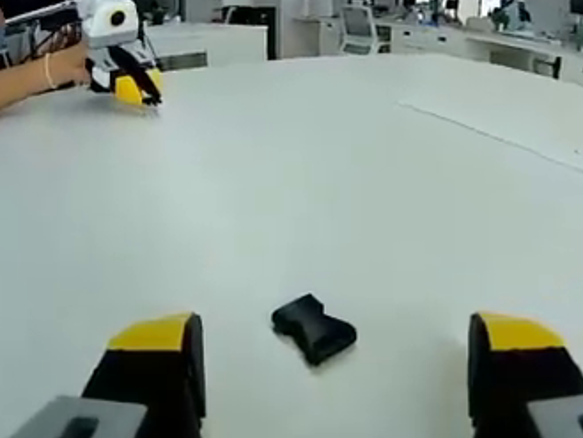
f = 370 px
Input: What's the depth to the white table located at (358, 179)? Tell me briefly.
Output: The camera sees the white table located at (358, 179) at a depth of 27.0 centimeters.
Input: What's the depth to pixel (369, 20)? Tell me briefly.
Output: The camera sees pixel (369, 20) at a depth of 302.6 centimeters.
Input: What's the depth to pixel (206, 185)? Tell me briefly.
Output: The camera sees pixel (206, 185) at a depth of 26.5 centimeters.
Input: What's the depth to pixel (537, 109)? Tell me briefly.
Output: The camera sees pixel (537, 109) at a depth of 47.3 centimeters.
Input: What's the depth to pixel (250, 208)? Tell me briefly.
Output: The camera sees pixel (250, 208) at a depth of 23.8 centimeters.
